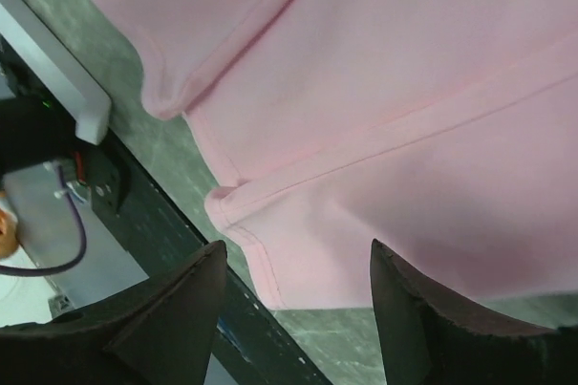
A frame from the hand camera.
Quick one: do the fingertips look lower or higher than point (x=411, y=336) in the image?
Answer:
higher
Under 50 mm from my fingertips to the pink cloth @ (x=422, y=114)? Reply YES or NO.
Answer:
NO
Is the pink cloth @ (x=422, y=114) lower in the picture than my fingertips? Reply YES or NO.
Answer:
NO
